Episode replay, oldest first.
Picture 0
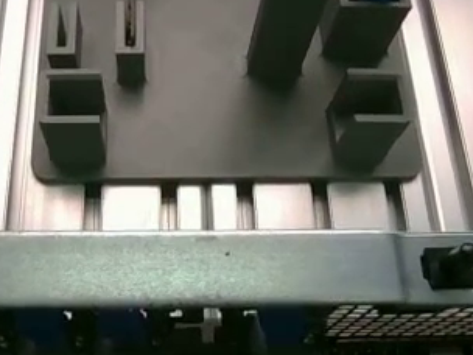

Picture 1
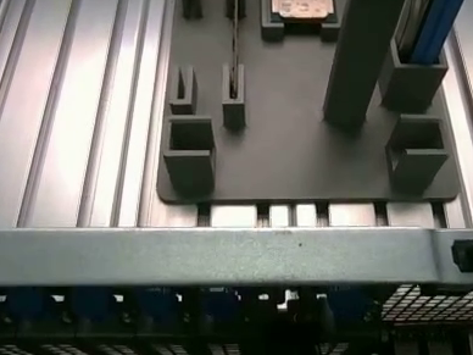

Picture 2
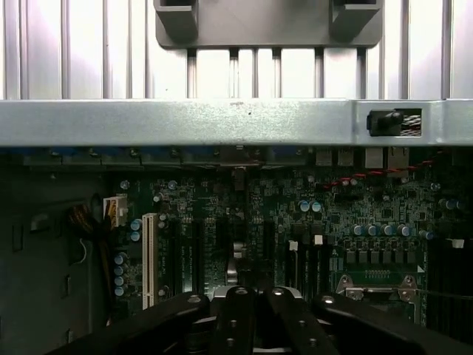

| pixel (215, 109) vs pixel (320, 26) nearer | pixel (215, 109) |
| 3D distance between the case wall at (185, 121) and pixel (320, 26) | 22.8 centimetres |
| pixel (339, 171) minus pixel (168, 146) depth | 14.5 centimetres |
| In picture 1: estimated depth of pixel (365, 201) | 32.5 centimetres |
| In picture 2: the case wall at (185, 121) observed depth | 10.3 centimetres |
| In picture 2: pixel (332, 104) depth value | 10.3 centimetres |
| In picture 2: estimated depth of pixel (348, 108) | 10.3 centimetres |
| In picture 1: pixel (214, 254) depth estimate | 13.0 centimetres |
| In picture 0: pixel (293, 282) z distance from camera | 13.0 centimetres |
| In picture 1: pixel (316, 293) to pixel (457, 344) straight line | 13.1 centimetres |
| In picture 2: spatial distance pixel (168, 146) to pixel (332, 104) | 6.0 centimetres |
